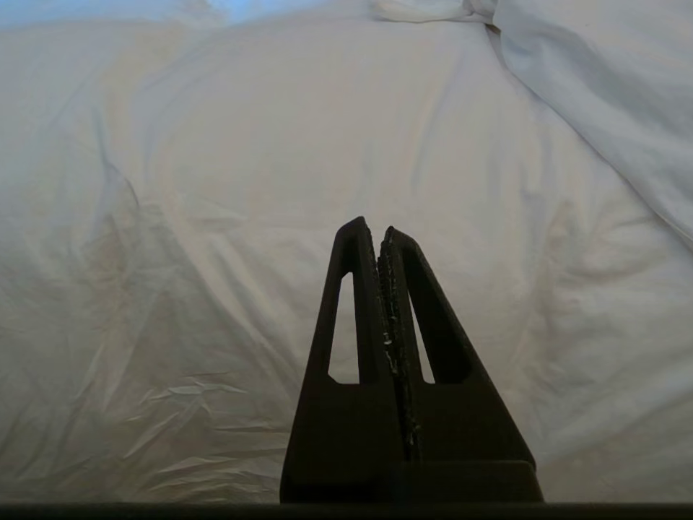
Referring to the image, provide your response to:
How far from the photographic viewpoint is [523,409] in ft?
1.089

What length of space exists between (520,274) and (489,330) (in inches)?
1.66

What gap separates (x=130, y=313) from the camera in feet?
1.136

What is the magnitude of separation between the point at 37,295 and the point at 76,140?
4.81 inches

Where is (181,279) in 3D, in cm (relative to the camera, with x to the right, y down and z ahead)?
(-11.8, 1.3, 32.9)

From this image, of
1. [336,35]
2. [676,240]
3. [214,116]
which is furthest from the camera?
[336,35]

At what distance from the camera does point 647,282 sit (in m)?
0.298

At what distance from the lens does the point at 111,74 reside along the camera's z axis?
39.8 cm

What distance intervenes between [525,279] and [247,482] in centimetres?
31.7

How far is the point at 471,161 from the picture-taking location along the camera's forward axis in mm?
334

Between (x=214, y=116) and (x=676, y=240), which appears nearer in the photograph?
(x=676, y=240)

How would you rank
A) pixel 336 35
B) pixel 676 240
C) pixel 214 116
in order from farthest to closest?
pixel 336 35 → pixel 214 116 → pixel 676 240

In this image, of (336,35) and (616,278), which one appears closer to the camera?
(616,278)

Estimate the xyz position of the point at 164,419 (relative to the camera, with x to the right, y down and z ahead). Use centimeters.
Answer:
(-15.5, 13.5, 39.1)

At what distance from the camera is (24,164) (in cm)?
35.2

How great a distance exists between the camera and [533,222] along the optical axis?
1.022ft

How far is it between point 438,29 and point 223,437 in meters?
0.418

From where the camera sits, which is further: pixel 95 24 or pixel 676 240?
pixel 95 24

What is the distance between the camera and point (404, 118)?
36.0 centimetres

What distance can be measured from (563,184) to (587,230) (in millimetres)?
35

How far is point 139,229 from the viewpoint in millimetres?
331

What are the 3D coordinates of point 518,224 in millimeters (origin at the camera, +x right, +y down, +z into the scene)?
(115, -24, 312)

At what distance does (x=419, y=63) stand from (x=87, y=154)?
28.0 cm
